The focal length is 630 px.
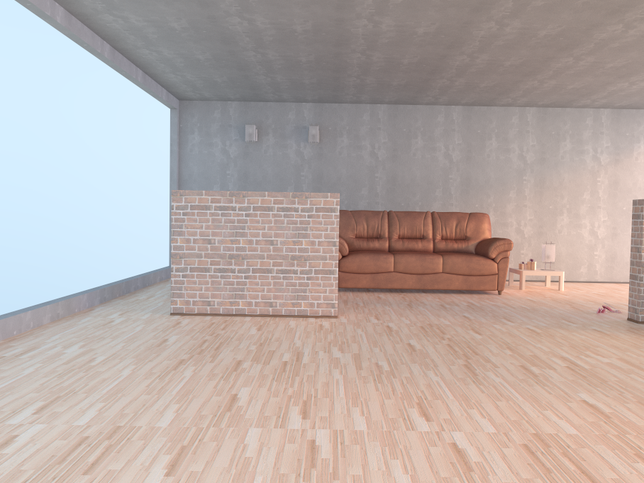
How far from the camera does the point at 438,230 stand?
25.9 ft

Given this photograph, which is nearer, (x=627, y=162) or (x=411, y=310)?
(x=411, y=310)

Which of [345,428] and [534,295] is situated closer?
[345,428]

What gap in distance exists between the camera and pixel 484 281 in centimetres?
721

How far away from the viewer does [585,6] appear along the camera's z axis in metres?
4.73

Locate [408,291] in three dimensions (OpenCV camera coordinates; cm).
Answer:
(102, 59, 739)

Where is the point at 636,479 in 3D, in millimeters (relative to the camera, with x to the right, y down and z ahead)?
(1034, 783, 2045)

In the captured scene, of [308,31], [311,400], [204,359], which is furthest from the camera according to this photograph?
[308,31]

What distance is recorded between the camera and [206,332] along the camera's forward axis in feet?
15.0

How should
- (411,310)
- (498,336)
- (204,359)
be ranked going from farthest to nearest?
1. (411,310)
2. (498,336)
3. (204,359)

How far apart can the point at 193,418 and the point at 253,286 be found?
2.73 m

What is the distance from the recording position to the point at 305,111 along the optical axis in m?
8.90

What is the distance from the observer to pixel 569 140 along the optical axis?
887 cm

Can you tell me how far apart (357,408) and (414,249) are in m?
5.13

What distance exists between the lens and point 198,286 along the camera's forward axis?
5.33 metres

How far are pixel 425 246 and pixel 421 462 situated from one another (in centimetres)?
574

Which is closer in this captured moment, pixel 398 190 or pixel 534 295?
pixel 534 295

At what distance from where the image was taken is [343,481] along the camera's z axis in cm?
200

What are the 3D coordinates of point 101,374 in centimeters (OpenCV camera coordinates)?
(-116, 70, 332)

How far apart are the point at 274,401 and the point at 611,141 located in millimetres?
7695

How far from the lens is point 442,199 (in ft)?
29.3

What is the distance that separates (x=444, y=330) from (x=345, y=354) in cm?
119

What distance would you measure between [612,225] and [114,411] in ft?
26.4
